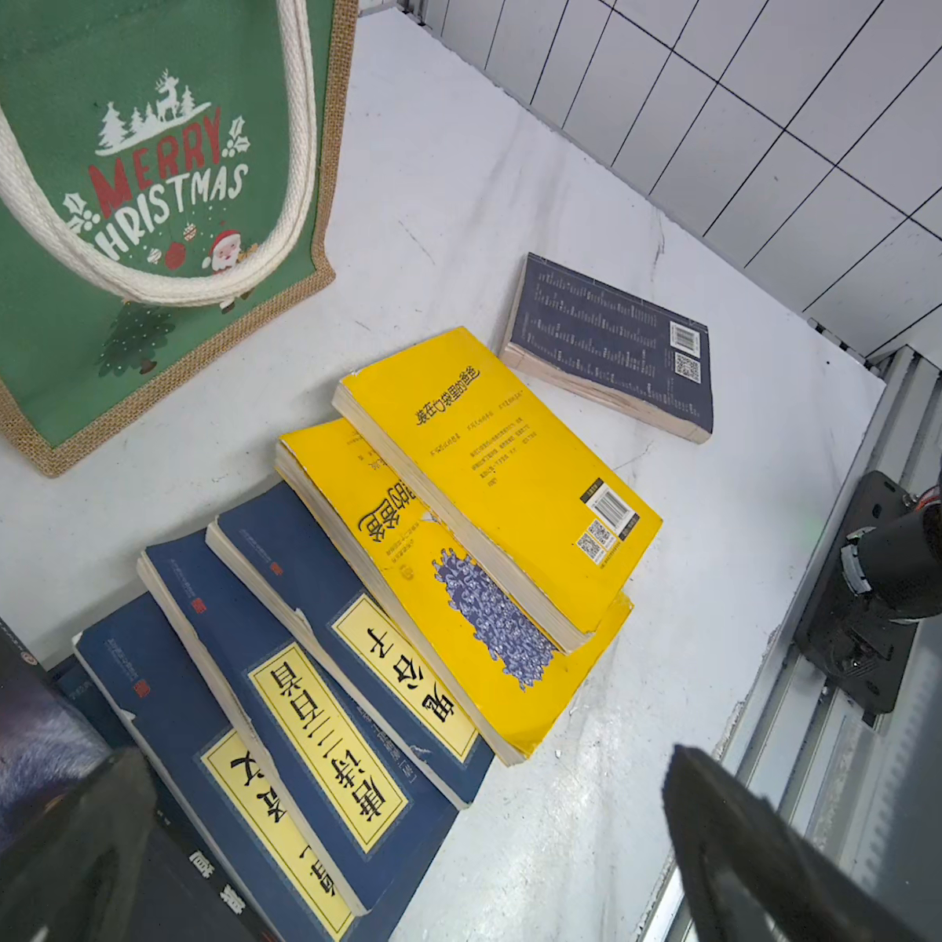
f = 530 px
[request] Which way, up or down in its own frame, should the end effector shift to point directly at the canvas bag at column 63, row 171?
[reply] up
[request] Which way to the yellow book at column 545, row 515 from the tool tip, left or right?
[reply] right
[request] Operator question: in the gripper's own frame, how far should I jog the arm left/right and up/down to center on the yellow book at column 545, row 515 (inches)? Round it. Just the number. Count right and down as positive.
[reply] 4, 3
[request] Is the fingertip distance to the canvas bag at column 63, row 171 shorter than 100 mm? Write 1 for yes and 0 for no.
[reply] 0
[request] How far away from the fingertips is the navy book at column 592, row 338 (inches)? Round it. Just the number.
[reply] 17
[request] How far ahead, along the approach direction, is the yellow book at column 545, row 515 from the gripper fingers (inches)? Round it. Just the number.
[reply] 9
